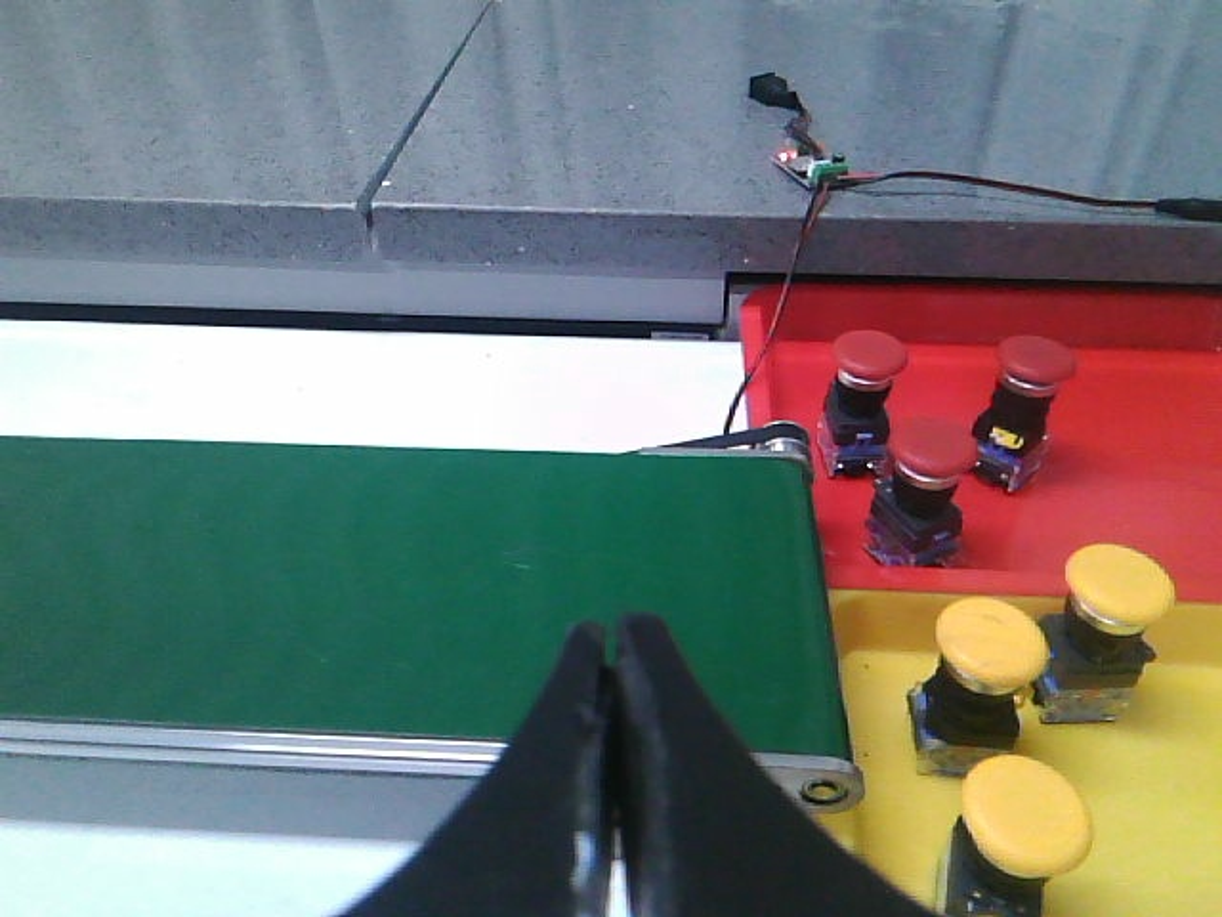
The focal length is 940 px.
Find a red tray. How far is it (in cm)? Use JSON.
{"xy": [1131, 476], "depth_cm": 50.7}
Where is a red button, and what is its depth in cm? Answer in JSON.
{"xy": [867, 354], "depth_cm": 47.1}
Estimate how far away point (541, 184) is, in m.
0.58
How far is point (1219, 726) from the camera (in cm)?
39.4
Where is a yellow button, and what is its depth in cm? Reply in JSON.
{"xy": [1024, 812], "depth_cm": 28.8}
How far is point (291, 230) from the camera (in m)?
0.58
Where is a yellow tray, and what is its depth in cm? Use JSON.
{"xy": [1148, 768], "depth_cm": 38.0}
